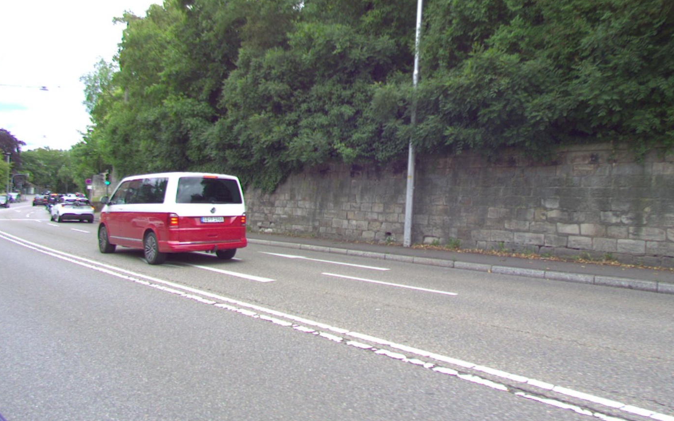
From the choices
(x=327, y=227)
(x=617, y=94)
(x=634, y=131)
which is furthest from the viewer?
(x=327, y=227)

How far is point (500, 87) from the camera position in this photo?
10133mm

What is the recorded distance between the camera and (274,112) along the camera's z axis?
17.0 metres

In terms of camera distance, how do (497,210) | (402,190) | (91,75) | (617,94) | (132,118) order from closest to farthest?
1. (617,94)
2. (497,210)
3. (402,190)
4. (132,118)
5. (91,75)

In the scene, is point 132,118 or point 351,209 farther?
point 132,118

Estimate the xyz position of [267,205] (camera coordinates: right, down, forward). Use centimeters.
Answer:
(-145, -11, 1043)

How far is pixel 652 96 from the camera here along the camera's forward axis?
8896 millimetres

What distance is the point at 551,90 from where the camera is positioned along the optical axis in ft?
32.8

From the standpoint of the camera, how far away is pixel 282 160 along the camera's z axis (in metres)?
16.7

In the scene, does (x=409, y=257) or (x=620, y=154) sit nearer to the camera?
(x=620, y=154)

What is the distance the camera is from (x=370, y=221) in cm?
1482

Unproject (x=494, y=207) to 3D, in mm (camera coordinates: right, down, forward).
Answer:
(3872, -70, 11739)

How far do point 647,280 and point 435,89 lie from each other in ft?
19.6

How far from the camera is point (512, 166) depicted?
11.5 metres

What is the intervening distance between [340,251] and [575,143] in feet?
23.1

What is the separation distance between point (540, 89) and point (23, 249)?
1568 centimetres

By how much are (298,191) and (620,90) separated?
37.2 feet

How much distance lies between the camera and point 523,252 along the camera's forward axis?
1109cm

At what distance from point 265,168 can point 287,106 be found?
3.42 m

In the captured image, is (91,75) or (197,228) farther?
(91,75)

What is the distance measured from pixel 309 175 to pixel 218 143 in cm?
464

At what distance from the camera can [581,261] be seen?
10103 mm

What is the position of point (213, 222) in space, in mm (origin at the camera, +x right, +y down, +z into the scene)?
(-2323, 201, 9468)
